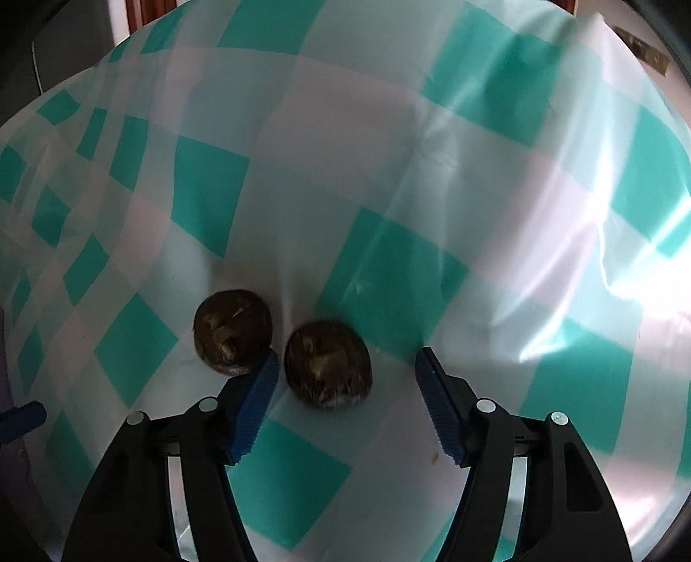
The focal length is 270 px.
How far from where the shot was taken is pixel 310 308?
124 millimetres

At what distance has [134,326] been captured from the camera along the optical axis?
4.98 inches

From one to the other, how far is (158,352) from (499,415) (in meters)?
0.161

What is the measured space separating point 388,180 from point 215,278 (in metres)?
0.106

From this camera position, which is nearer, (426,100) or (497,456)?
(497,456)

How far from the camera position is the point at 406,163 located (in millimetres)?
101

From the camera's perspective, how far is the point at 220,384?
0.116m

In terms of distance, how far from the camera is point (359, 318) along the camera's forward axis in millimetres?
123

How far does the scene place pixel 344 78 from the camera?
8.9 cm

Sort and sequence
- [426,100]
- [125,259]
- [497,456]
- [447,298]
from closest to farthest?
[497,456] < [426,100] < [447,298] < [125,259]

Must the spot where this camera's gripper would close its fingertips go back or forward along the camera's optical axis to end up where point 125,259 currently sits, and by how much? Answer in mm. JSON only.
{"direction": "forward", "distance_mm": 20}

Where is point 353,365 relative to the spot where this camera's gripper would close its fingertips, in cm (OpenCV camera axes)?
(0.2, -0.5, -2.4)

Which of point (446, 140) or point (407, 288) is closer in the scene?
point (446, 140)

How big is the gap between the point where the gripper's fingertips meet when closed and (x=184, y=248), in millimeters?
121

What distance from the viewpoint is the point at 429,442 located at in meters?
0.103

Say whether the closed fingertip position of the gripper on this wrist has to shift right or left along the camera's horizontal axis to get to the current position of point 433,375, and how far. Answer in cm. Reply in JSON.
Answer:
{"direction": "right", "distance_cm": 3.1}

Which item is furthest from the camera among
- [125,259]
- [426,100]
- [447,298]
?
[125,259]

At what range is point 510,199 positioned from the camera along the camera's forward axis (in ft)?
0.289

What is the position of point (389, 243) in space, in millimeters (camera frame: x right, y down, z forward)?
(19, -20, 116)

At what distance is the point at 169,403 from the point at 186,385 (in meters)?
0.015

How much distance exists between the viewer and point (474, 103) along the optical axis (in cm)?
7.8

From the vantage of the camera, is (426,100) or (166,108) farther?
(166,108)

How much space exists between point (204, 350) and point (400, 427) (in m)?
0.095

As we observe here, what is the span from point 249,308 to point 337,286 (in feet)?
0.139

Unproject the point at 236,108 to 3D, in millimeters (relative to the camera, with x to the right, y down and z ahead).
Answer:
(-56, -92, 105)

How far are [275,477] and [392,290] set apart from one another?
10.2cm

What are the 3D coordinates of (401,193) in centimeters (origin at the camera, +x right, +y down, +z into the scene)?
(2.4, -4.1, 10.7)
